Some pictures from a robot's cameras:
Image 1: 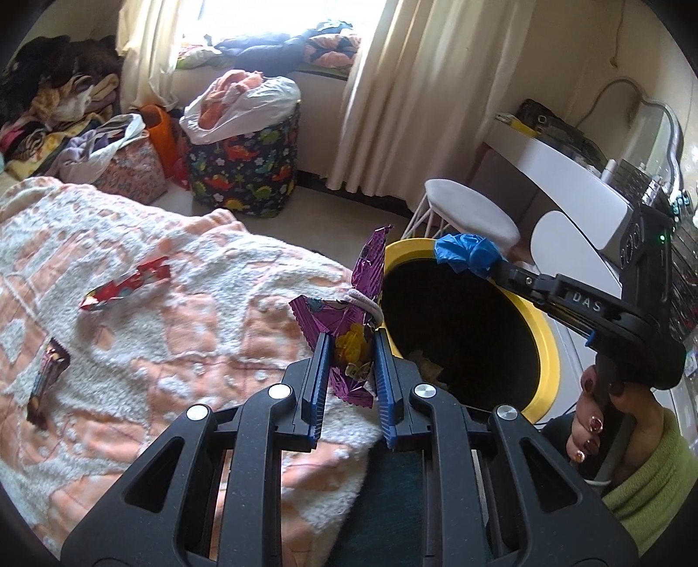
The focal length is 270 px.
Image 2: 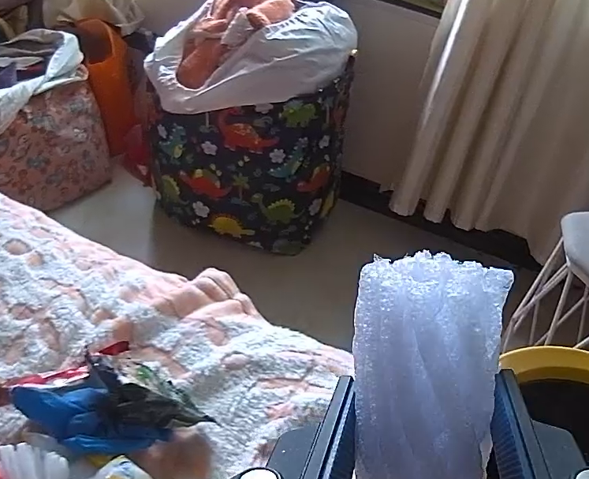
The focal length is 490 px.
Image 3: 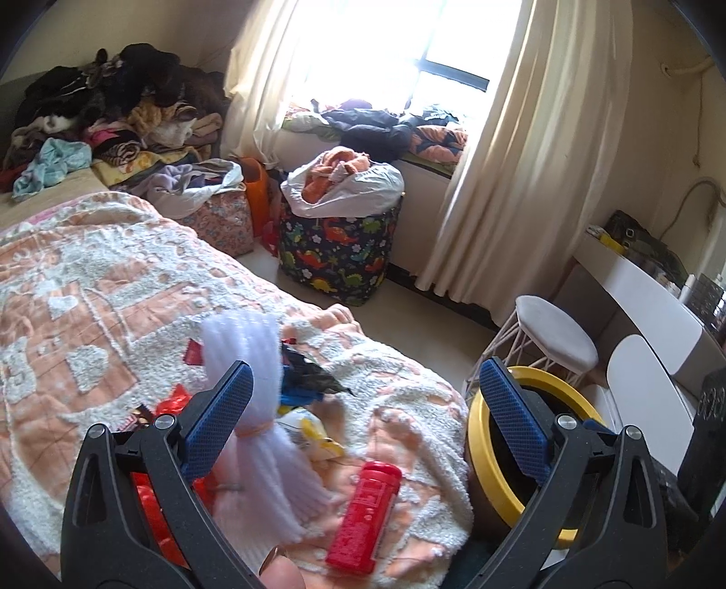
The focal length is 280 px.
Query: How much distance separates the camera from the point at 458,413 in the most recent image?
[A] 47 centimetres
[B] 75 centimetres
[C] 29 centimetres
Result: C
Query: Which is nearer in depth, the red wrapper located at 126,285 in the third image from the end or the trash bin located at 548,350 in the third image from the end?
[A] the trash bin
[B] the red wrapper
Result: B
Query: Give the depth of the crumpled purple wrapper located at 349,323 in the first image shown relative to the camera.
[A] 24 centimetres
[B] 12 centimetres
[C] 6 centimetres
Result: B
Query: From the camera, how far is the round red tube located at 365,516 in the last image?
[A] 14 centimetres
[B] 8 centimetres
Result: A
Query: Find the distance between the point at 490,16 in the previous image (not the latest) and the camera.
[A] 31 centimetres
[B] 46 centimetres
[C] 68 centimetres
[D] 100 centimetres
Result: D
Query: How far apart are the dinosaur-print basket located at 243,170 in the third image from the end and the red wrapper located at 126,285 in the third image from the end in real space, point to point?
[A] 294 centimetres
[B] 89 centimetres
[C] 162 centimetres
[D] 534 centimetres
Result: B
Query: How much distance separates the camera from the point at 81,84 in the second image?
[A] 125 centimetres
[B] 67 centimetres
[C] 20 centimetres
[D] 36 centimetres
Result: A
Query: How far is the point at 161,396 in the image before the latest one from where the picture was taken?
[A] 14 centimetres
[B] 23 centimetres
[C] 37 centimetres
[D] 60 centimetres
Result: B
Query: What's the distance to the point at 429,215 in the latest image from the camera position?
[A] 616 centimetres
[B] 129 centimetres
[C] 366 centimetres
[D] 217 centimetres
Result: B
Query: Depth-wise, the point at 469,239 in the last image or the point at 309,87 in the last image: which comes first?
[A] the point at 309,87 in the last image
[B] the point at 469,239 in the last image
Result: B
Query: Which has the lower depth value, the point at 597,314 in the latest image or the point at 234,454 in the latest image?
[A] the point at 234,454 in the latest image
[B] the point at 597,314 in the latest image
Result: A
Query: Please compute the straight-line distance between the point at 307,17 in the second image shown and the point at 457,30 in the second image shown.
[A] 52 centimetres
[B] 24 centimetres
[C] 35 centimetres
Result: C
